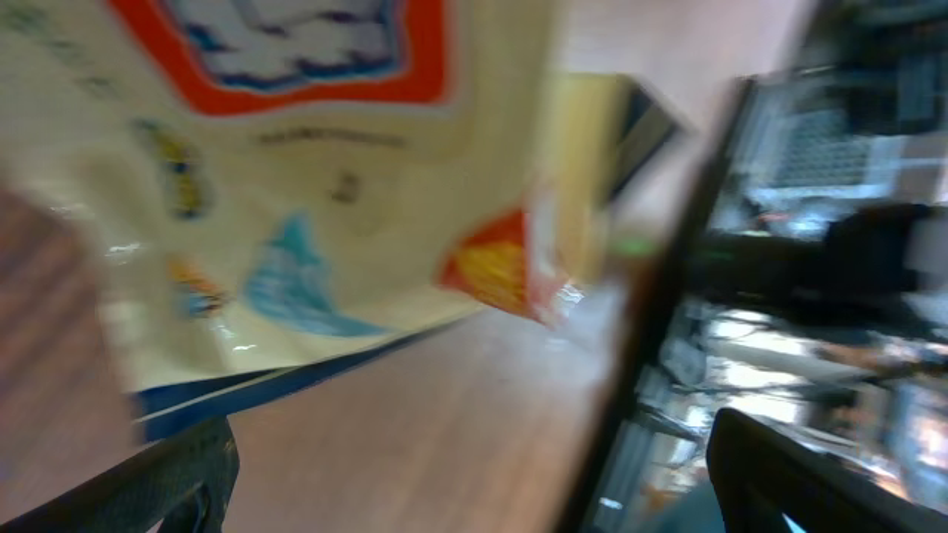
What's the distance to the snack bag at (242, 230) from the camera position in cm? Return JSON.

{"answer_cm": 18.6}

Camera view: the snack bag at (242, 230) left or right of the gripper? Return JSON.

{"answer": "left"}

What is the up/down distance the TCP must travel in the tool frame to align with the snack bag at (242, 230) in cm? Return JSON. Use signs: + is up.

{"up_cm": 0.3}

